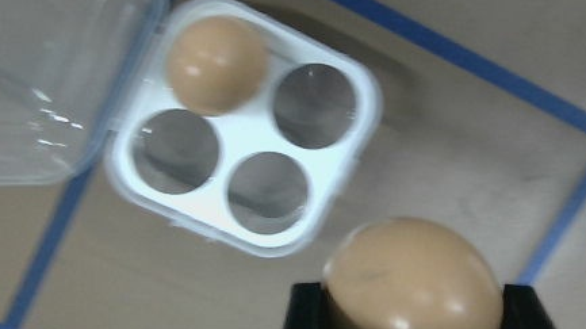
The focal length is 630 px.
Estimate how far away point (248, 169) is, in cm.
33.0
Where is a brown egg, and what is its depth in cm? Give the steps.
Pixel: (413, 309)
Opposite edges: (328, 312), (502, 312)
Size in the image = 502 − 328 = 174 px
Actual size ≈ 4.0 cm
Distance = focal length × actual size ÷ size in the image = 630 × 4.0 ÷ 174 = 14.5 cm
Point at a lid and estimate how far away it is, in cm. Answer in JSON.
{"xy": [29, 53], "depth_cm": 30.1}
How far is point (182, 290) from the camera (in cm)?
35.0
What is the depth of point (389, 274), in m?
0.141
